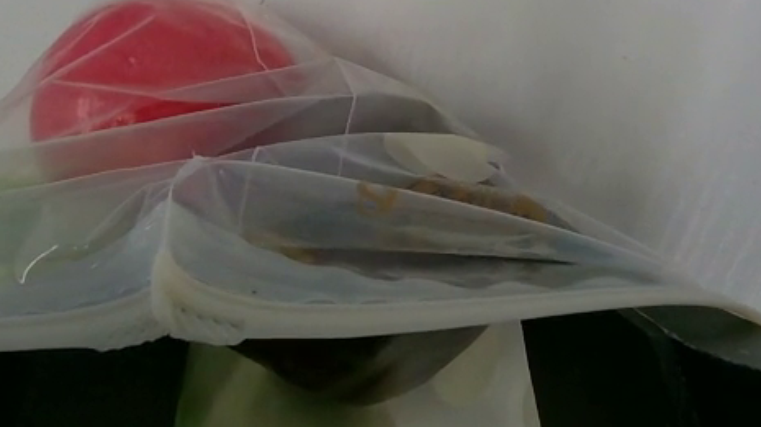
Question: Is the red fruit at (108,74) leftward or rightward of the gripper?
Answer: Left

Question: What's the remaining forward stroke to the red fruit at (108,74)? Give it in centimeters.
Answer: 5.5 centimeters

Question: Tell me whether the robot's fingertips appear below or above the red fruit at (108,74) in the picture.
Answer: Below

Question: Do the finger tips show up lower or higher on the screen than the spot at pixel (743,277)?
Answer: Higher

